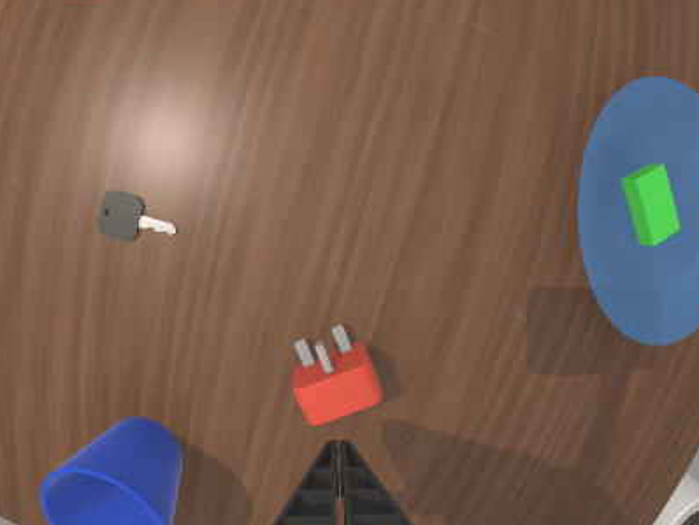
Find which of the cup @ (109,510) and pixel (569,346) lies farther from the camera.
pixel (569,346)

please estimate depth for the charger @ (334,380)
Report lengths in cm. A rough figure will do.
20cm

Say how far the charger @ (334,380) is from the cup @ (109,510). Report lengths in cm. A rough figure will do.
17cm

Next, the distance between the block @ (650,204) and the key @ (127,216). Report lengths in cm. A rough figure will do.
32cm

